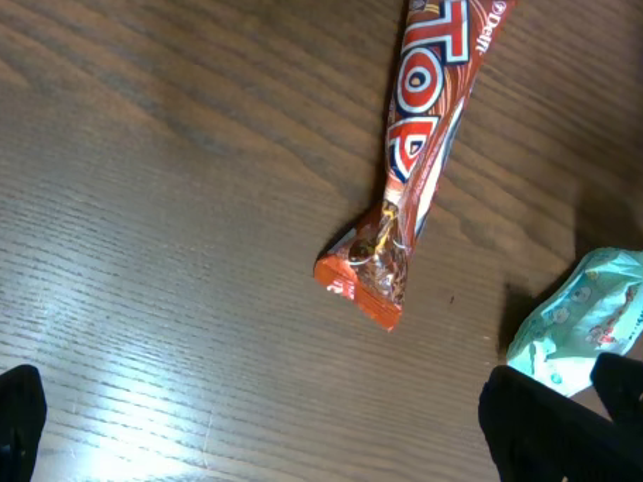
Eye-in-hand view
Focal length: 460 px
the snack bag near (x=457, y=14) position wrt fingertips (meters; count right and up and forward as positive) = [+0.092, +0.069, +0.167]
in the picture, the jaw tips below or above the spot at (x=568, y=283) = below
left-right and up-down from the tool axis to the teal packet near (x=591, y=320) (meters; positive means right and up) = [+0.190, -0.090]
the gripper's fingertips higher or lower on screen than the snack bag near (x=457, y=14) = lower
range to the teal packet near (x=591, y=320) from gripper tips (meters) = 0.253
